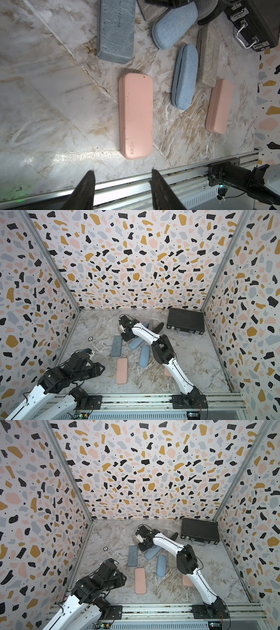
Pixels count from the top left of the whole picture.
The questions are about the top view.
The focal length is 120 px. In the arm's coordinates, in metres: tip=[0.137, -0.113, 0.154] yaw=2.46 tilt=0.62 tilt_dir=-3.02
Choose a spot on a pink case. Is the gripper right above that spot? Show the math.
Pink case: at (135, 116)
Spot straight below the gripper: (89, 134)
Offset right in the picture ~ 0.083 m
Offset up in the picture ~ 0.030 m
Picture right, in the arm's axes = (cos(yaw), sin(yaw)) = (cos(2.46), sin(2.46)) = (-0.777, 0.630)
Picture up, in the arm's axes = (-sin(yaw), cos(yaw)) = (-0.630, -0.777)
Move = offset right * picture right + offset up * picture up = 0.083 * (-0.777, 0.630) + 0.030 * (-0.630, -0.777) = (-0.083, 0.029) m
New position = tip + move = (0.137, -0.113) + (-0.083, 0.029) = (0.054, -0.084) m
Distance to move = sqrt((-0.083)**2 + 0.029**2) = 0.088 m
Lined up (within 0.02 m)? 0.088 >= 0.02, so no
